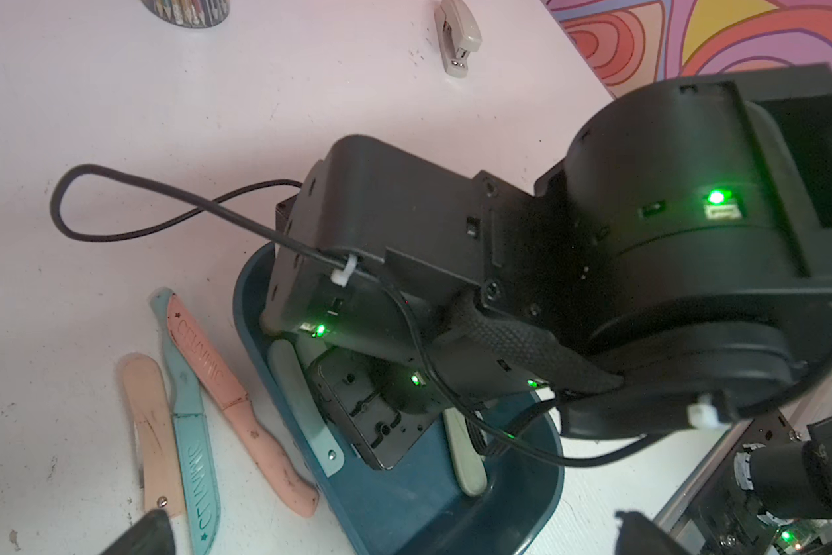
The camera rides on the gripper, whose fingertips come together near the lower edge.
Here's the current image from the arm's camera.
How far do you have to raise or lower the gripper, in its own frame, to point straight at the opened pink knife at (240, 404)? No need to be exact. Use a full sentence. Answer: The up/down move of the end effector in its own frame that lines it up with the opened pink knife at (240, 404) is 11 cm down.
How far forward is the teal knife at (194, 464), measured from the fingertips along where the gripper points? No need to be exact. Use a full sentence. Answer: Counting only the direction the gripper points, the teal knife at (194, 464) is ahead of the jaw tips by 14 cm.
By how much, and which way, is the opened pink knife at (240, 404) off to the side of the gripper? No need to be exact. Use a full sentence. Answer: In the left-right direction, the opened pink knife at (240, 404) is displaced from the claw by 10 cm left.
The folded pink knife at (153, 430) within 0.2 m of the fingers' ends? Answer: No
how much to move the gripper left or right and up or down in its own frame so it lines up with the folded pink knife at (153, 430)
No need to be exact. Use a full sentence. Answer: To line the gripper up with the folded pink knife at (153, 430) in its own frame, it should move 15 cm left and 11 cm down.
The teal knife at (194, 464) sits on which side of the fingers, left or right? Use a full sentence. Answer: The side of the gripper that the teal knife at (194, 464) is on is the left.
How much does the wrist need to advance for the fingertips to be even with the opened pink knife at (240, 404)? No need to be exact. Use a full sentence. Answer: Moving straight along its axis, the tool tip reaches the level of the opened pink knife at (240, 404) after 17 cm.
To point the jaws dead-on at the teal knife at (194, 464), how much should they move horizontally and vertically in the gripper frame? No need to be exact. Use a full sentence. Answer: The sideways and vertical offset from the gripper's axis to the teal knife at (194, 464) is 12 cm left and 13 cm down.
